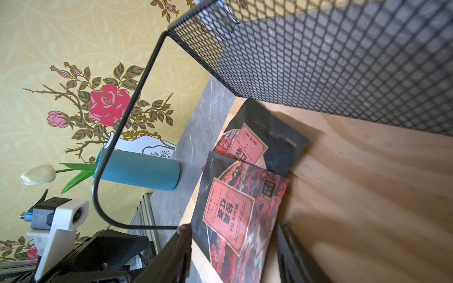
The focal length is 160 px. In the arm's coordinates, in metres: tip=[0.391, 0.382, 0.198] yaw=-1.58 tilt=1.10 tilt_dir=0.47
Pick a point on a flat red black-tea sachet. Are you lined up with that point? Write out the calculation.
Flat red black-tea sachet: pixel (235, 210)
Spot straight below the gripper: (247, 232)
Error right in the picture ≈ -0.010 m
Error up in the picture ≈ 0.013 m
Picture right, in the arm's axes = (cos(yaw), sin(yaw)) = (cos(-1.58), sin(-1.58)) = (-0.009, -1.000)
Picture up, in the arm's axes = (-sin(yaw), cos(yaw)) = (1.000, -0.009)
Move = error right × picture right + error up × picture up = -0.010 × (-0.009, -1.000) + 0.013 × (1.000, -0.009) = (0.013, 0.010) m
Goal = tip + move = (0.391, 0.382) + (0.013, 0.010) = (0.404, 0.392) m
Length of the move = √(0.013² + 0.010²) = 0.016 m
Lined up (within 0.02 m)? 0.016 < 0.02, so yes
